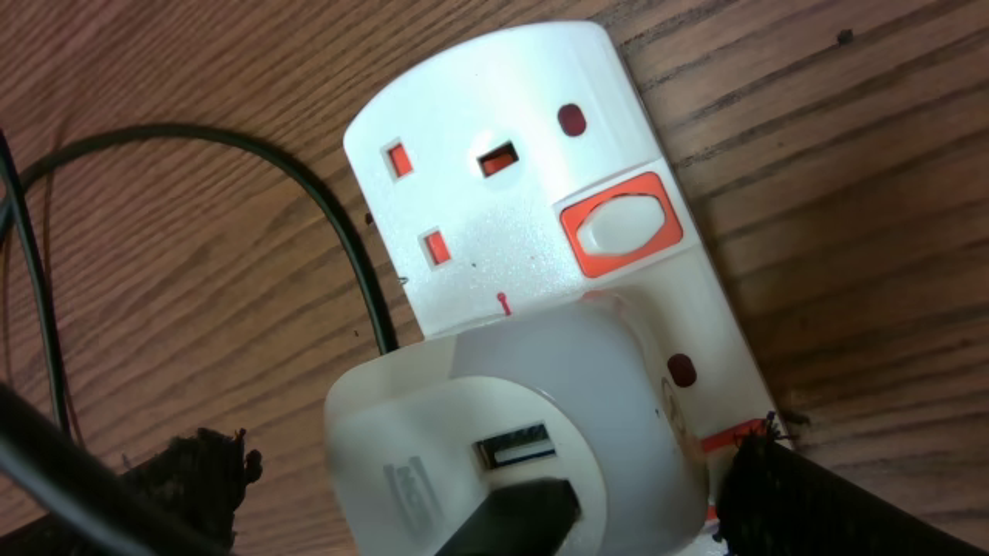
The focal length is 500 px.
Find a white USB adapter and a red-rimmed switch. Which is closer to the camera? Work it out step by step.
White USB adapter: at (510, 425), depth ≈ 7.8 cm
Red-rimmed switch: at (620, 227), depth ≈ 10.2 cm
Depths: 7.8 < 10.2
Closer: white USB adapter
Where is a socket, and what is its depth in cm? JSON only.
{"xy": [495, 201], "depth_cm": 10.9}
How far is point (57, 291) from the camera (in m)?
0.220
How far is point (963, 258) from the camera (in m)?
0.100
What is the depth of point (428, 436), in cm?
8.4
